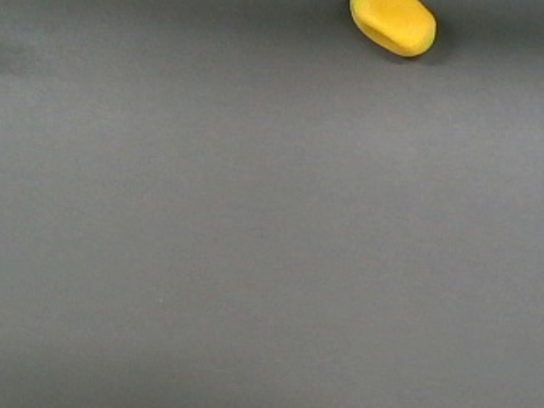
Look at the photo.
what depth is the spot at pixel 460,126 at
I need it in cm.
=> 59.2 centimetres
what depth is the spot at pixel 256,17 at
I need it in cm.
=> 59.8 centimetres
what depth is the spot at pixel 437,111 at
I need it in cm.
=> 59.3 centimetres
